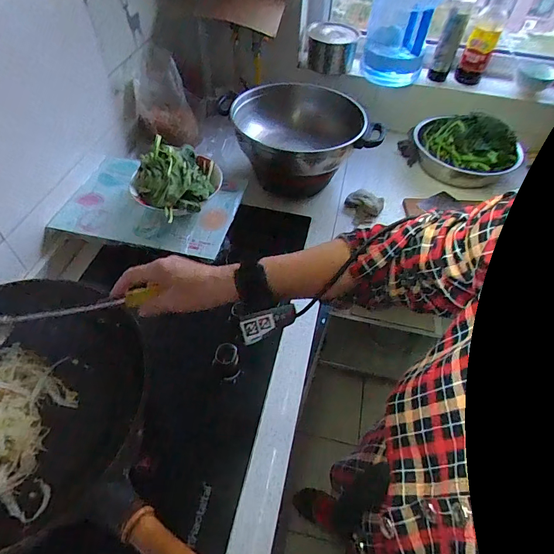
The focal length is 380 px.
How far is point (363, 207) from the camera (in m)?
0.94
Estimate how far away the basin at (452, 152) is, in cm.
105.3
